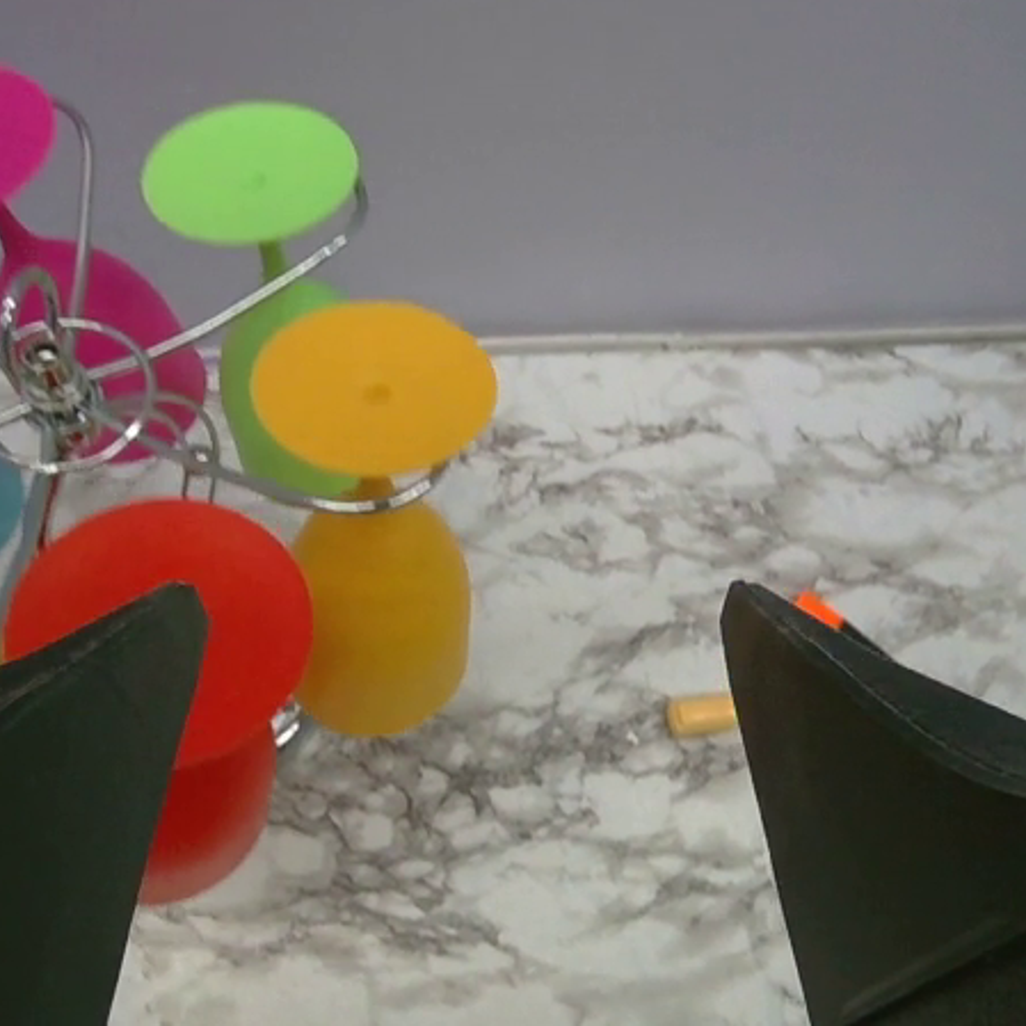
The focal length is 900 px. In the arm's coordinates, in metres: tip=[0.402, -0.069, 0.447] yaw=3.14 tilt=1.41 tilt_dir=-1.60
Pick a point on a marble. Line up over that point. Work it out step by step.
Marble: at (528, 860)
Spot straight below the gripper: (386, 896)
Offset right in the image ≈ 0.084 m
Offset up in the image ≈ 0.020 m
Image right, in the arm's axes = (cos(yaw), sin(yaw)) = (cos(3.14), sin(3.14)) = (-1.000, 0.002)
Image up, in the arm's axes = (-sin(yaw), cos(yaw)) = (-0.002, -1.000)
Move = offset right * image right + offset up * image up = 0.084 * (-1.000, 0.002) + 0.020 * (-0.002, -1.000) = (-0.084, -0.020) m
Target = tip + move = (0.402, -0.069) + (-0.084, -0.020) = (0.318, -0.089) m
Distance to move = sqrt((-0.084)^2 + (-0.020)^2) = 0.086 m
Lined up before moving (within 0.02 m)? 0.086 >= 0.02, so no
